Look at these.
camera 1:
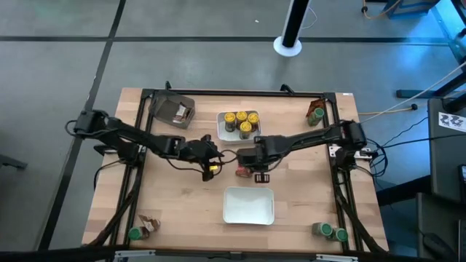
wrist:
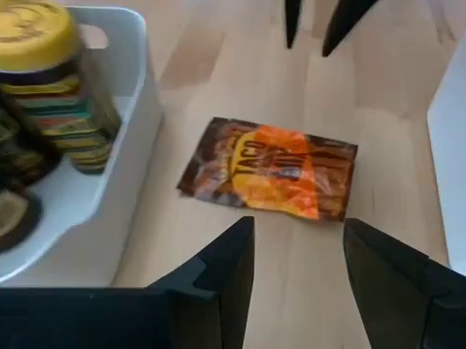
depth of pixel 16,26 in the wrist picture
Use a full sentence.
As far as I can tell, pixel 16,26 in the wrist picture is 0.167 meters from the camera.
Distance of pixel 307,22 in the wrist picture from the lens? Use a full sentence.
The picture puts pixel 307,22 in the wrist picture at a depth of 0.353 meters.
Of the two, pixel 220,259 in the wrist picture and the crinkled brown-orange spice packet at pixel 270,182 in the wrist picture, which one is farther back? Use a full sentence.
Measured from the camera, the farther of pixel 220,259 in the wrist picture and the crinkled brown-orange spice packet at pixel 270,182 in the wrist picture is the crinkled brown-orange spice packet at pixel 270,182 in the wrist picture.
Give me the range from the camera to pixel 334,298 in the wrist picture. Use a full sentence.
Looking through the camera, pixel 334,298 in the wrist picture is about 0.190 meters away.
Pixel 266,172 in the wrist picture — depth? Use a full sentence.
Pixel 266,172 in the wrist picture is at a depth of 0.236 meters.
